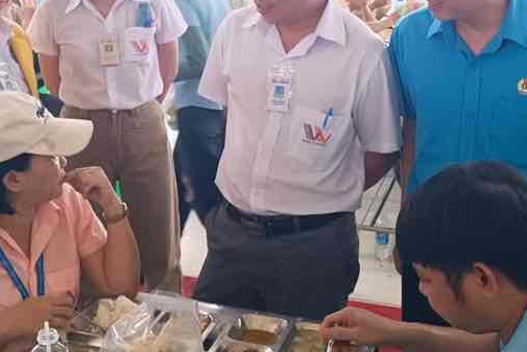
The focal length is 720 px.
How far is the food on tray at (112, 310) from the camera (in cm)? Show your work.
Edge pixels: (92, 323), (127, 297)
True span ≈ 10.0 cm
Span in pixels = √((127 − 92)² + (323 − 297)²) = 44 px
Distance from the camera = focal length × true span ÷ span in pixels = 720 × 10.0 ÷ 44 = 163.6 cm
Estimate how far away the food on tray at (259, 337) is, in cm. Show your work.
Edge pixels: (242, 334), (276, 340)
True span ≈ 7.6 cm
Span in pixels = √((276 − 242)² + (340 − 334)²) = 35 px
Distance from the camera = focal length × true span ÷ span in pixels = 720 × 7.6 ÷ 35 = 156.3 cm
